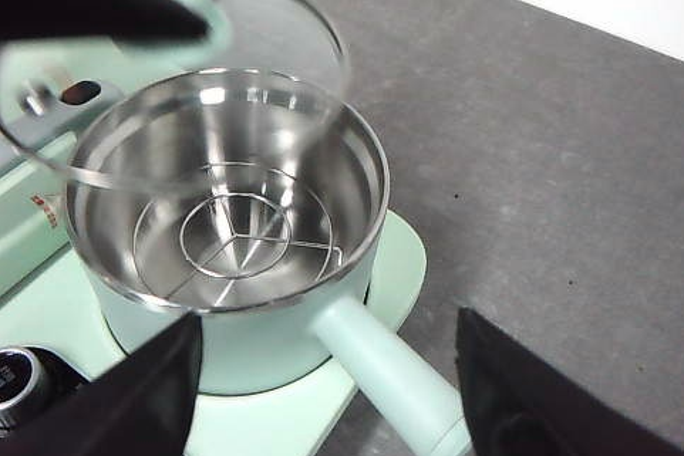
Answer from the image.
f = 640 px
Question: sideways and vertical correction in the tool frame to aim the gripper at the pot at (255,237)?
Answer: left 4.3 centimeters, then down 9.4 centimeters

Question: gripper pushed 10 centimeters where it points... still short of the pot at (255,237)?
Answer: yep

